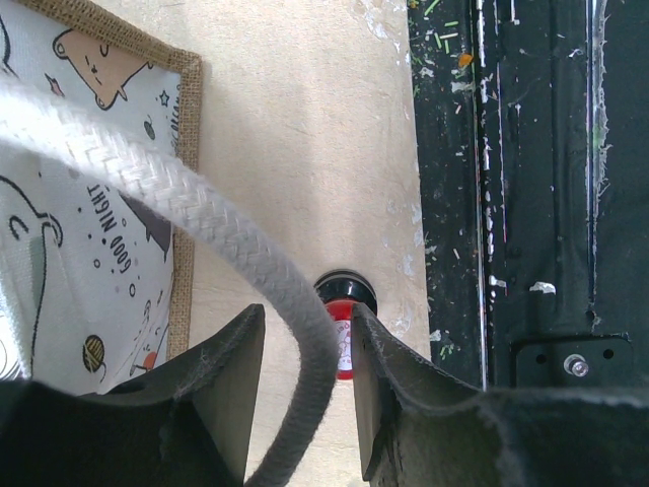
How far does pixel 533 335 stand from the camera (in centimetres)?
24.5

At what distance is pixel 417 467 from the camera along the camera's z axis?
0.06 metres

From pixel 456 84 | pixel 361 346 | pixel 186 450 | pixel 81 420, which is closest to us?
pixel 81 420

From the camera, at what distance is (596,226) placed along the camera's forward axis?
23.3cm

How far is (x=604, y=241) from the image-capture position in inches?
9.19

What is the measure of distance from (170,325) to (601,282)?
0.27 m

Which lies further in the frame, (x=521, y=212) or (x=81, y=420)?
(x=521, y=212)

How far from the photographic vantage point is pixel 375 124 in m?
0.23

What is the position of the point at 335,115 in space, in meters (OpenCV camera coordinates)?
(0.003, -0.077, 0.232)

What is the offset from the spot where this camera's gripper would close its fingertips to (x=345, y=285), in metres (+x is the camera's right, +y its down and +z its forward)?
(0.017, -0.002, 0.088)

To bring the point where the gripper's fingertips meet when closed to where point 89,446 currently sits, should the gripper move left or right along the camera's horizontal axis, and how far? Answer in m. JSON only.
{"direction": "left", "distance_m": 0.018}

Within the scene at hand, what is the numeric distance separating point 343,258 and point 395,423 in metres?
0.18

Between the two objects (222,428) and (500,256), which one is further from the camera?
(500,256)

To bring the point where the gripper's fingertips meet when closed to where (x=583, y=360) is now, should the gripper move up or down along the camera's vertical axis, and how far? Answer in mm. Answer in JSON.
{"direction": "down", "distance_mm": 46}

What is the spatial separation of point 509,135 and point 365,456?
20.0 cm

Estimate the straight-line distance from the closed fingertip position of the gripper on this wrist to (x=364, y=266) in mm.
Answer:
102

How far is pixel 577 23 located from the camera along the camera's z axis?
21.8 cm

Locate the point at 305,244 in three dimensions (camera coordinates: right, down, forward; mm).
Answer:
(-15, -2, 243)

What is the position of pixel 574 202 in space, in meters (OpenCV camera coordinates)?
(0.145, -0.026, 0.232)

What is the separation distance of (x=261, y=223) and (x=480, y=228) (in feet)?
0.45

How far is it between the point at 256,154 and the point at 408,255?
0.362 feet

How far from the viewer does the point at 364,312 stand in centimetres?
13.3

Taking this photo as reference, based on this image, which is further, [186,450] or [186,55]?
[186,55]

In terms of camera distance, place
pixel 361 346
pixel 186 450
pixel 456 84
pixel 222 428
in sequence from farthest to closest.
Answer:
1. pixel 456 84
2. pixel 361 346
3. pixel 222 428
4. pixel 186 450

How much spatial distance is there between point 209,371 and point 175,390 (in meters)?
0.01

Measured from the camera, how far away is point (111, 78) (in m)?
0.15

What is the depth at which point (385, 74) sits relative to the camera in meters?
0.23
